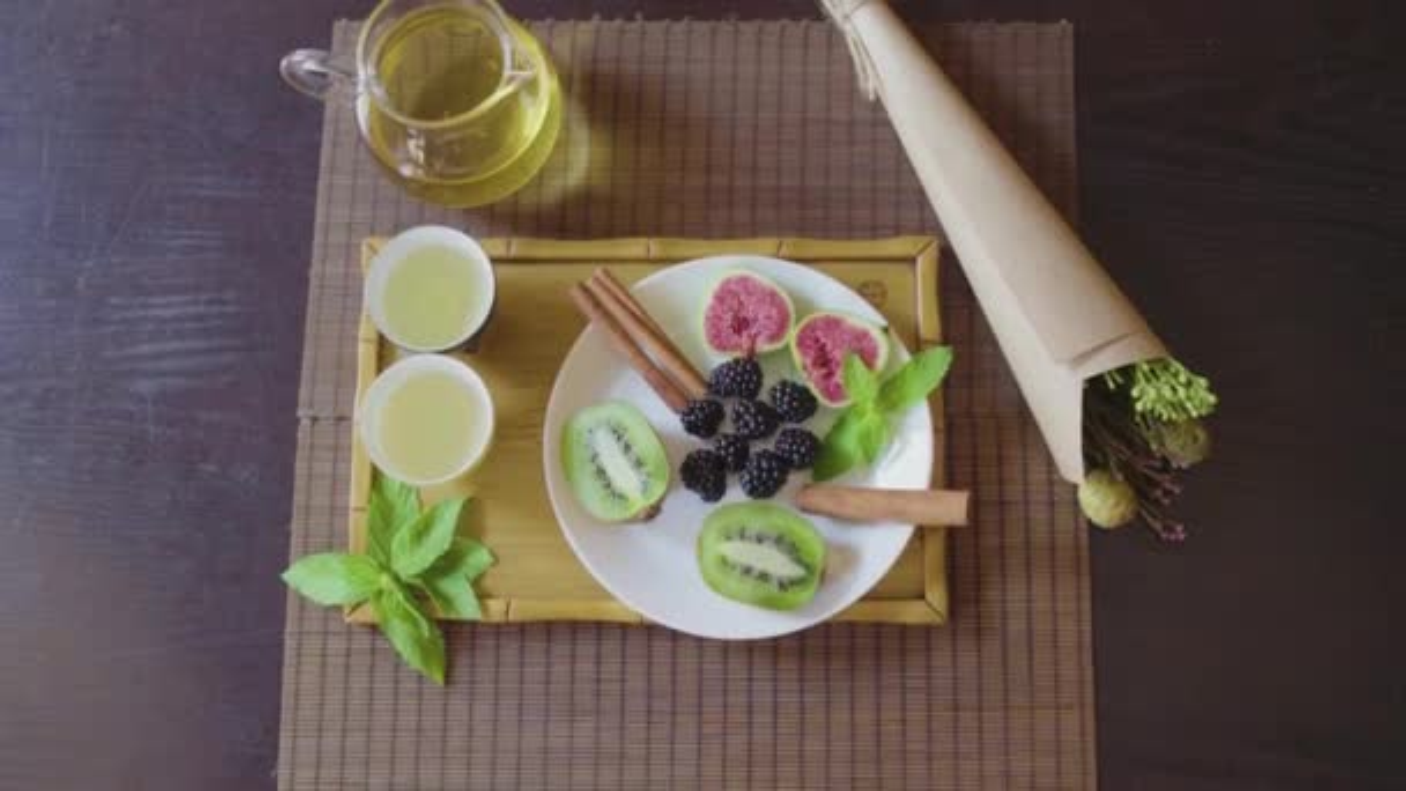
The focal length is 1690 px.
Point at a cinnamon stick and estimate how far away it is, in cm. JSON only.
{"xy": [886, 505], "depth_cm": 77.3}
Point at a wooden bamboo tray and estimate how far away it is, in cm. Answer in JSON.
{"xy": [533, 375], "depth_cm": 82.3}
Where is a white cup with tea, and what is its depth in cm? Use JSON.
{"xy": [426, 419], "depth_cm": 79.7}
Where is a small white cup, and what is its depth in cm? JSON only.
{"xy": [398, 380], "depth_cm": 79.6}
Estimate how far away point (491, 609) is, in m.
0.794
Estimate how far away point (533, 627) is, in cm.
80.6
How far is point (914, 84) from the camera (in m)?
0.810
